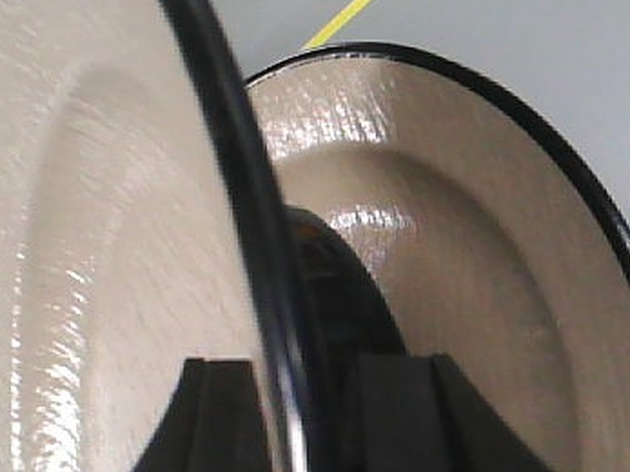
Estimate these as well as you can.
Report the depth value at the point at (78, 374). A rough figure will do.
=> The camera is 24 centimetres from the point at (78, 374).
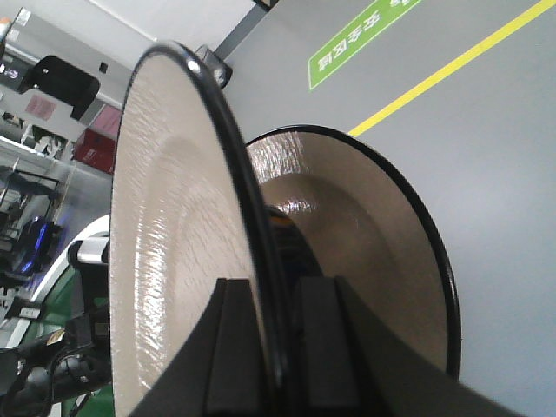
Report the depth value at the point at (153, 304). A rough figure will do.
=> The camera is 24 centimetres from the point at (153, 304).
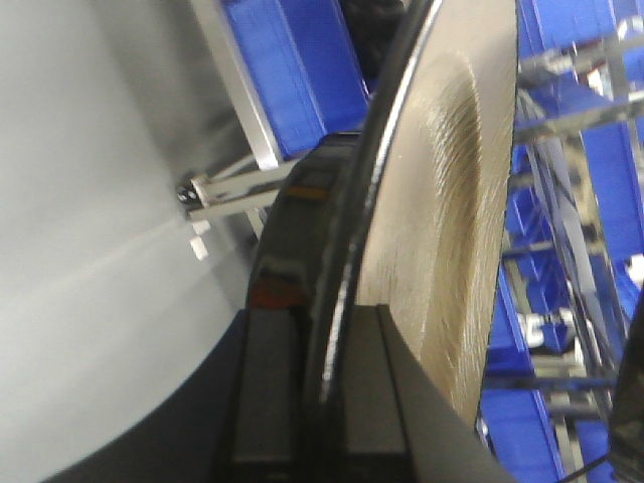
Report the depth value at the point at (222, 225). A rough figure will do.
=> The camera is 161 centimetres from the point at (222, 225).
